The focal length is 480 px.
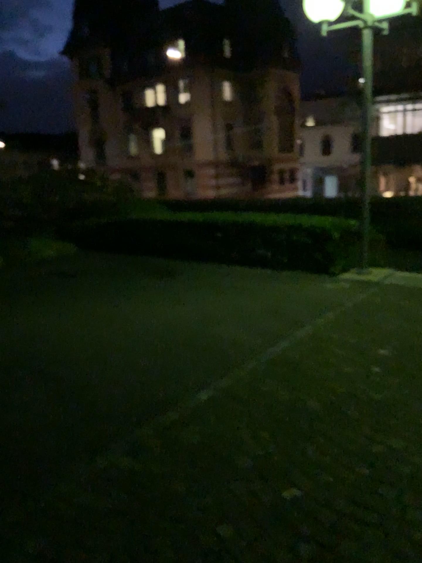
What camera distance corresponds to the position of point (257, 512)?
6.95ft

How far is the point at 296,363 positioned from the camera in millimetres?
3723

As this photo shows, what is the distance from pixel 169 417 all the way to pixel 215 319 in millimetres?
2038

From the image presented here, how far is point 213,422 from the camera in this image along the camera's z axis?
290cm

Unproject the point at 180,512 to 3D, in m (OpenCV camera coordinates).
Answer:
(-0.13, 1.06, 2.14)

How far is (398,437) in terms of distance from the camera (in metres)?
2.65

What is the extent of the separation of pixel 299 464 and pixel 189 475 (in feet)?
1.86

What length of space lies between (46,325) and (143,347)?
133 cm

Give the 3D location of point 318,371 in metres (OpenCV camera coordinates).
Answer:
(0.81, 0.72, 3.55)

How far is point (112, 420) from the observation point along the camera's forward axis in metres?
2.97

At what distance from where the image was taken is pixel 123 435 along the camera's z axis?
9.17 ft

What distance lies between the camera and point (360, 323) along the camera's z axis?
4.60 m

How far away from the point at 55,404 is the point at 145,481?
43.6 inches

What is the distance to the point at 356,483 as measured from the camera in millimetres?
2293

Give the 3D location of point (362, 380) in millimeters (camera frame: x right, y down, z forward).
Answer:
(1079, 743, 3375)

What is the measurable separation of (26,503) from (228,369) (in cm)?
177

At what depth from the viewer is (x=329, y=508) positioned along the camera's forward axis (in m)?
2.13
